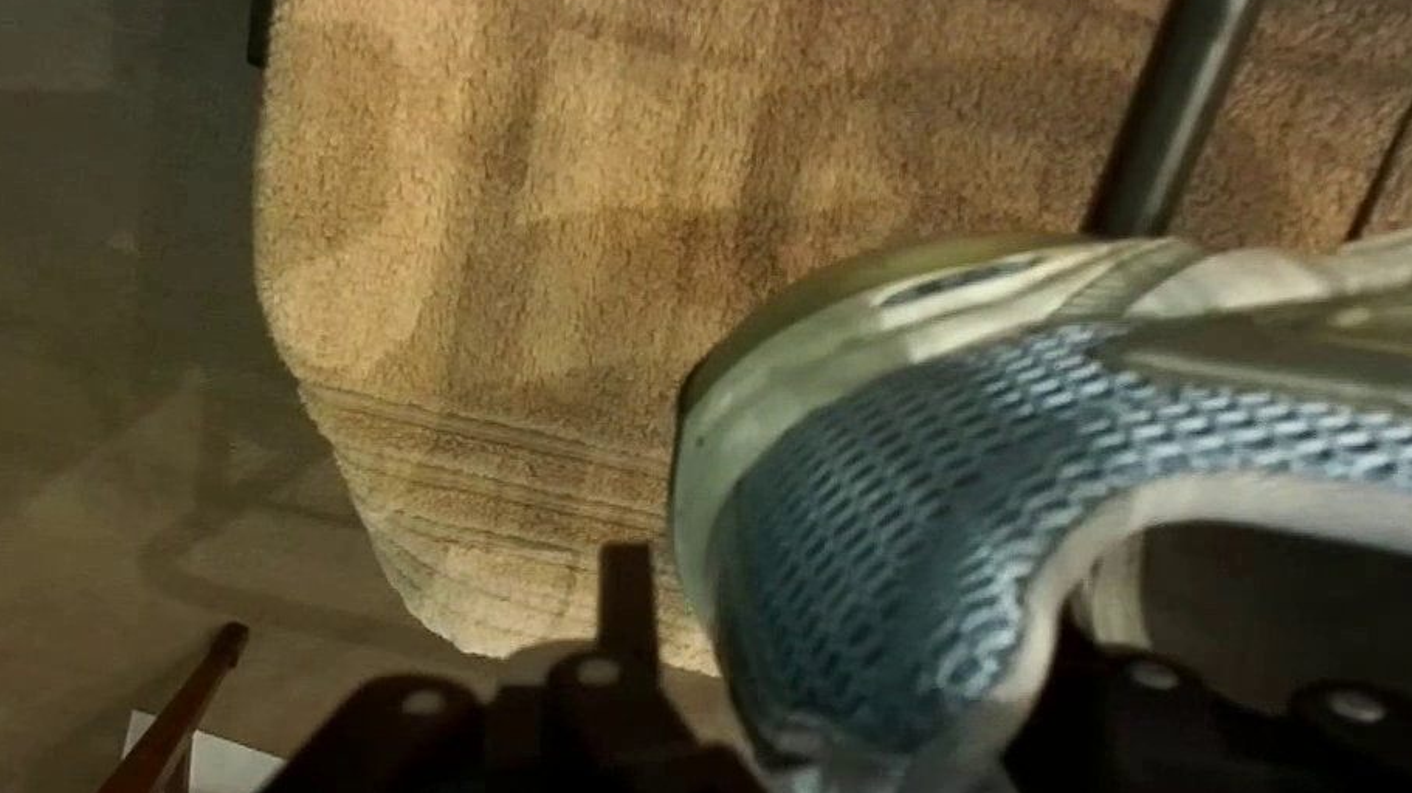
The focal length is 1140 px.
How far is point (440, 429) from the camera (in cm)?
37.7
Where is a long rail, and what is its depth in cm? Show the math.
Location: (1189, 81)
Opposite edges: (1146, 64), (1223, 97)
Apparent span = √((1223 - 1146)² + (97 - 64)²) = 84 px
True span ≈ 1.3 cm
Distance from the camera = focal length × true span / apparent span = 1140 × 1.3 / 84 = 17.6 cm
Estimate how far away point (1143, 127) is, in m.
0.190
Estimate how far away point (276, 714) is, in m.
1.387
